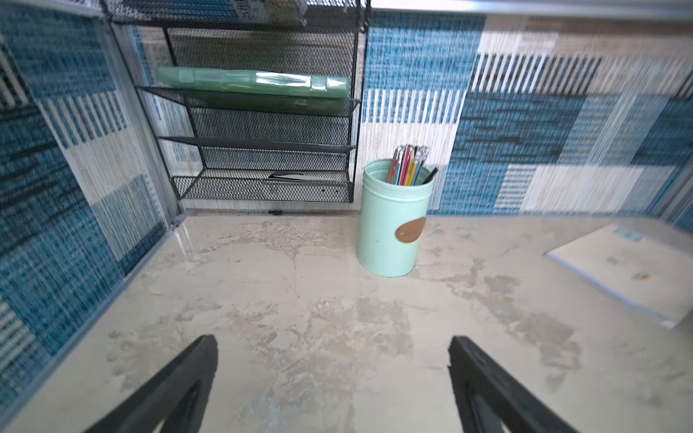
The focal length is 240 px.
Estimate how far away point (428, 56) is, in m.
0.449
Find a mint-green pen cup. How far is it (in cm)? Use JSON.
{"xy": [392, 225], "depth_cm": 35.4}
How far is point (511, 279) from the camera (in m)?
0.402
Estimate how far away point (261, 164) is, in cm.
54.5
